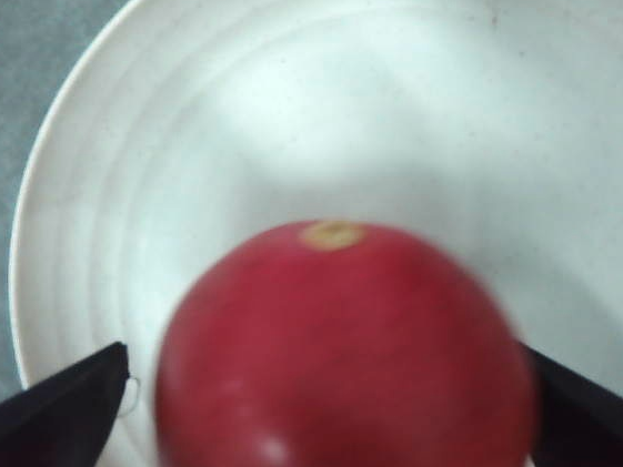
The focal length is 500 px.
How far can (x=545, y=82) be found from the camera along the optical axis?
0.123 m

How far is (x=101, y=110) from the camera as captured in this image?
0.130m

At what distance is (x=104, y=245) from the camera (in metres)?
0.141

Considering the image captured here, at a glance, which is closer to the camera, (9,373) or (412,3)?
(412,3)

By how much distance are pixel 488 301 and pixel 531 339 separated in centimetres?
2.6

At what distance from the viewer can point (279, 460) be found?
0.074 meters

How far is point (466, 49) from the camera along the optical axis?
0.126 metres

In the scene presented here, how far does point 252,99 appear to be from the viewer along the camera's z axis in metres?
0.140

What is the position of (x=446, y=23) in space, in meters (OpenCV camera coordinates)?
(0.034, -0.053, 0.126)

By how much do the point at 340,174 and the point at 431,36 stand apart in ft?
0.137

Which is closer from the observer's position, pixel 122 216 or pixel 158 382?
pixel 158 382

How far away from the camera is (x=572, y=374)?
0.329 ft

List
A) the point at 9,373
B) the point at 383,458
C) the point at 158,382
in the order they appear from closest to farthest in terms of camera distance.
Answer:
the point at 383,458 < the point at 158,382 < the point at 9,373

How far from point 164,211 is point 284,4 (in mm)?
66

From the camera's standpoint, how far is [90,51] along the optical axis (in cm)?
12.3

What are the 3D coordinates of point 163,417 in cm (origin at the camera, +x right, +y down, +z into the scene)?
(-2.6, 3.3, 8.9)

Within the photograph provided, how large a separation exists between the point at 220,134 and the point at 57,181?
44mm

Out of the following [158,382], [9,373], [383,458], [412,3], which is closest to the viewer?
[383,458]

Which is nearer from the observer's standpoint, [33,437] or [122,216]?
[33,437]

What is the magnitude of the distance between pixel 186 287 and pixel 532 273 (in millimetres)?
96

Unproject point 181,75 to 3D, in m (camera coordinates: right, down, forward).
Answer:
(-0.035, -0.042, 0.136)

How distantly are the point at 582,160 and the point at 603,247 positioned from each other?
0.023 m

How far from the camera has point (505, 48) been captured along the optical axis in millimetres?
124
